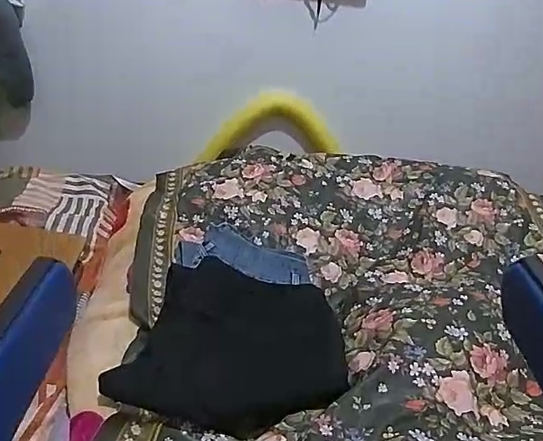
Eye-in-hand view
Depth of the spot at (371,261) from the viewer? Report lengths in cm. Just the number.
82.9

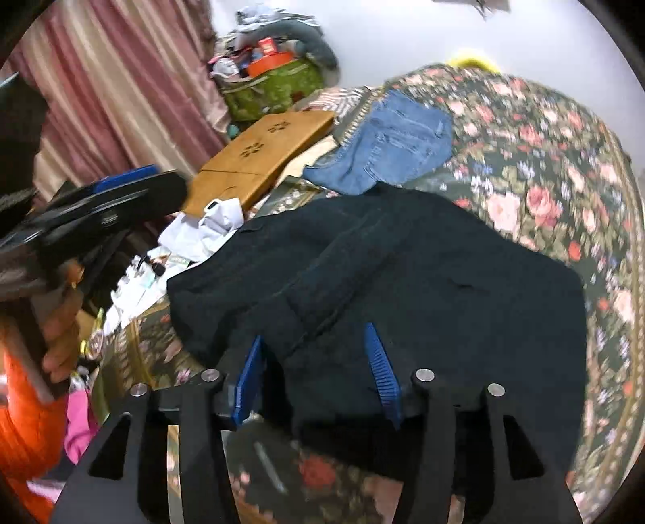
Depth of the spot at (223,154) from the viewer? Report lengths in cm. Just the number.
72.2

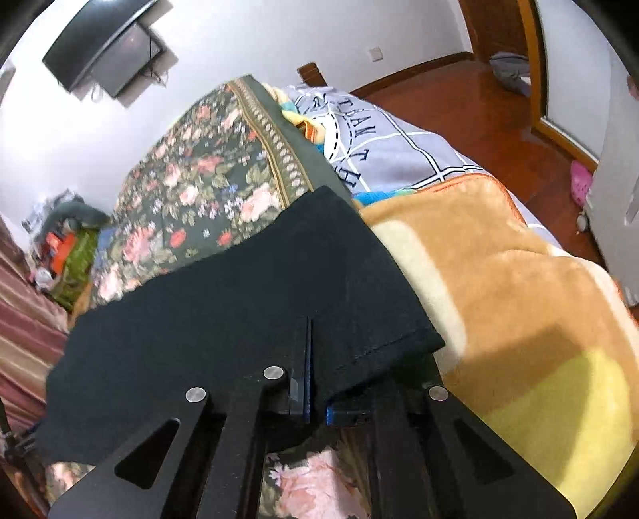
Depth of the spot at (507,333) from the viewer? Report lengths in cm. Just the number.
8.4

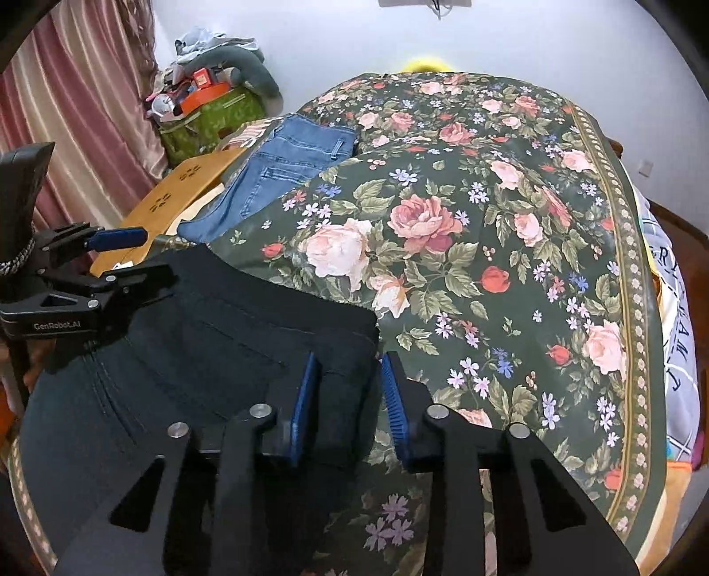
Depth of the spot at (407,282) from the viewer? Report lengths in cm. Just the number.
20.9

